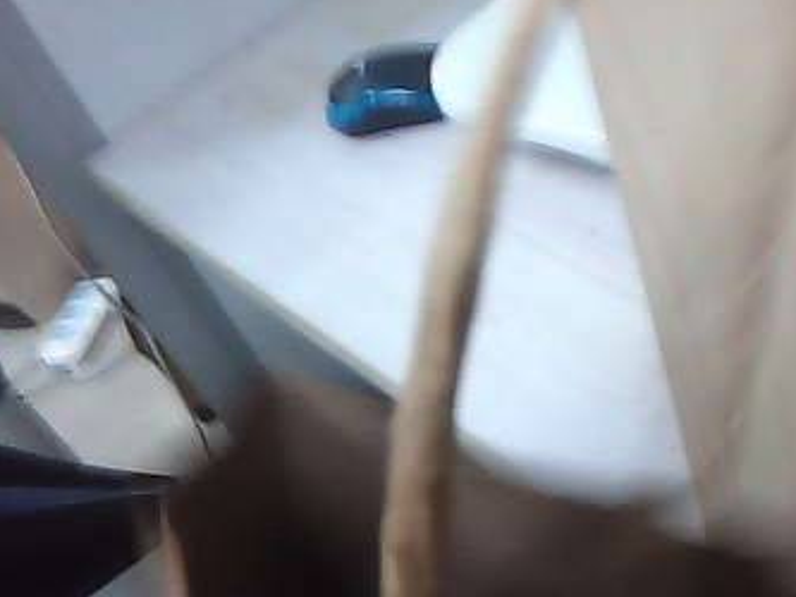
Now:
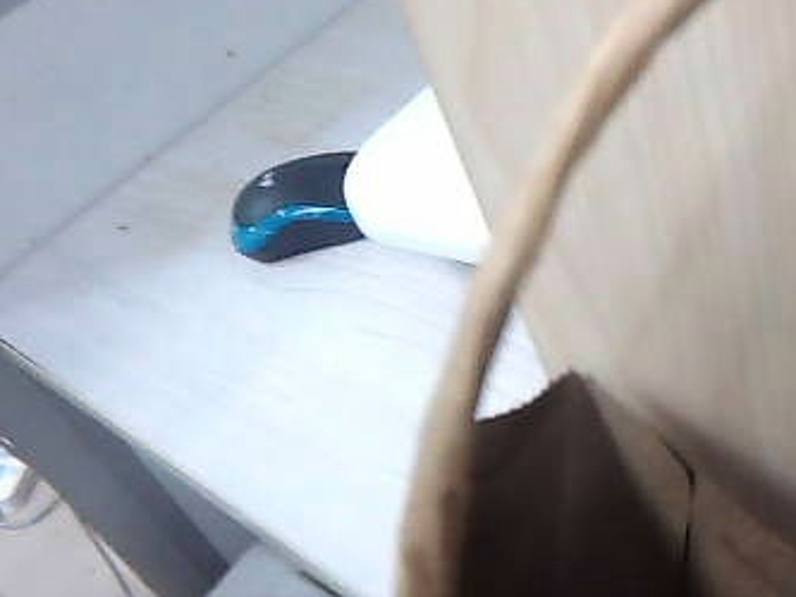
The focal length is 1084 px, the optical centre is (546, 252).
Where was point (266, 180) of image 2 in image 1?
[357, 62]
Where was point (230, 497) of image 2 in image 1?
[325, 329]
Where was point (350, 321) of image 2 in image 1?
[428, 191]
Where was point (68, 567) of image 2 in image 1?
[129, 421]
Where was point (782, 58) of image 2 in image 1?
out of view
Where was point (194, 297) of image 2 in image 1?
[291, 164]
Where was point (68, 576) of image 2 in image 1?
[129, 430]
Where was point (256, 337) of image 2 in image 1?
[346, 201]
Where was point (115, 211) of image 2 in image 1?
[218, 85]
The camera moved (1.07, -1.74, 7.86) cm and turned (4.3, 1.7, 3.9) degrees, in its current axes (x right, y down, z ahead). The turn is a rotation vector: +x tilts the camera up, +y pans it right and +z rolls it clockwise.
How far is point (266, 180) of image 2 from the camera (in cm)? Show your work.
In image 1: (357, 62)
Lens distortion: small
With the camera's turn undone = (357, 62) rotated by (-4.3, -1.7, -3.9) degrees = (316, 158)
Parallax in x = 316 - 266 = 50 px
Pixels from centre = 316 - 546 = -230 px
Depth = (focal length * move right - pixels from centre * move ahead) / parallax = (1084 * 1.07 - (-230) * 7.86) / 50 = (1159.88 - (-1807.8)) / 50 = 2967.68 / 50 = 59.4 cm
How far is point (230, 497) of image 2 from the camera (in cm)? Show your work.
In image 1: (325, 329)
Lens distortion: small
With the camera's turn undone = (325, 329) rotated by (-4.3, -1.7, -3.9) degrees = (298, 428)
Parallax in y = 428 - 497 = -69 px
Pixels from centre = 428 - 252 = 176 px
Depth = (focal length * move down - pixels from centre * move ahead) / parallax = (1084 * (-1.74) - 176 * 7.86) / (-69) = (-1886.16 - 1383.36) / (-69) = -3269.52 / (-69) = 47.4 cm
